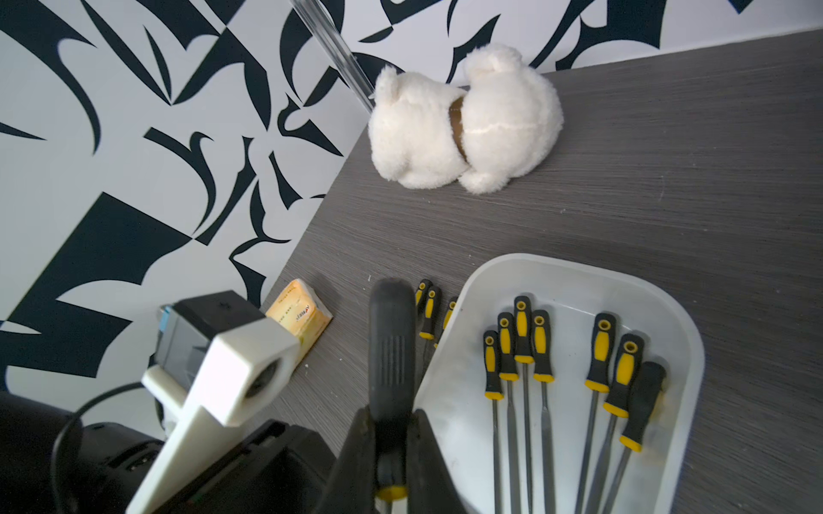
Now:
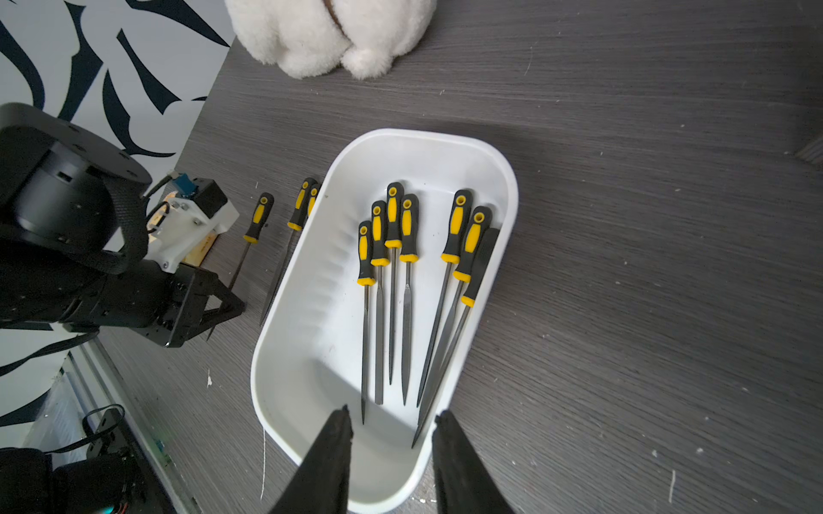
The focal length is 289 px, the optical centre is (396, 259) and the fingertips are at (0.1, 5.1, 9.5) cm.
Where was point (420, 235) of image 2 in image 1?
[553, 353]
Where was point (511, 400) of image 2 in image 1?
out of view
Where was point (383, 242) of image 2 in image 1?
[512, 356]
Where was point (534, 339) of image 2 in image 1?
[726, 506]
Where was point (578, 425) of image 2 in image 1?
out of view
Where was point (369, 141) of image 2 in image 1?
[504, 264]
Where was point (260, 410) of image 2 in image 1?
out of view
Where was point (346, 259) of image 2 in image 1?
[470, 367]
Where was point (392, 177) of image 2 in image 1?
[519, 291]
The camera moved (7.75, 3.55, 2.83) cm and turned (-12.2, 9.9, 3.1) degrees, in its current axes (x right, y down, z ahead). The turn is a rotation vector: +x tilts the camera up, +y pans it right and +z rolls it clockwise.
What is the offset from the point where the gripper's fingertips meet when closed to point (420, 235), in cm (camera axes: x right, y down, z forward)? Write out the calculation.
Same point in image 1: (553, 353)
Lens distortion: small
With the camera's turn undone = (553, 353) rotated by (12.2, -9.9, -3.1) degrees = (491, 278)
Parallax in x = 491 − 420 = 71 px
Pixels from centre = 491 − 396 = 95 px
Depth = (focal length × move right − pixels from centre × move ahead) ÷ parallax = (289 × 7.75 − 95 × 2.83) ÷ 71 = (2239.75 − 268.85) ÷ 71 = 1970.9 ÷ 71 = 27.8 cm
Right of the camera ≈ 2.3 cm
Down from the camera ≈ -2.1 cm
Offset = (right, down, depth) − fingertips = (2.3, -2.1, 27.8) − (0.1, 5.1, 9.5) = (2.2, -7.2, 18.3) cm
If I closed now, would that point be between the fingertips? no
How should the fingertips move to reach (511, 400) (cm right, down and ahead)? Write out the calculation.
Same point in image 1: out of view, so can't triangulate
Estimated depth ≈ 21.4 cm
Right of the camera ≈ 8.6 cm
Down from the camera ≈ 9.8 cm
Offset = (right, down, depth) − fingertips = (8.6, 9.8, 21.4) − (0.1, 5.1, 9.5) = (8.5, 4.7, 11.9) cm
If I closed now, would that point be between the fingertips? no
